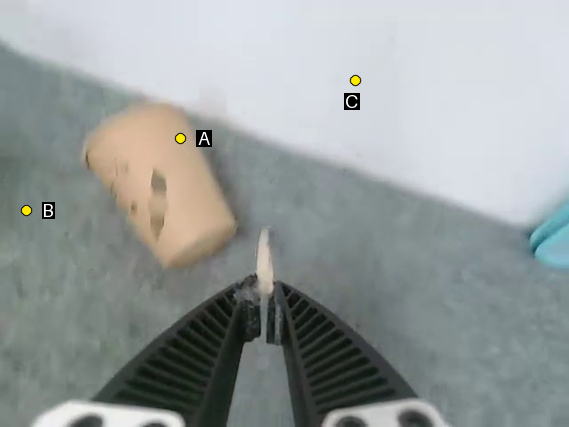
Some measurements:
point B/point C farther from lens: point C
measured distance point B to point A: 11 centimeters
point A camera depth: 26 centimeters
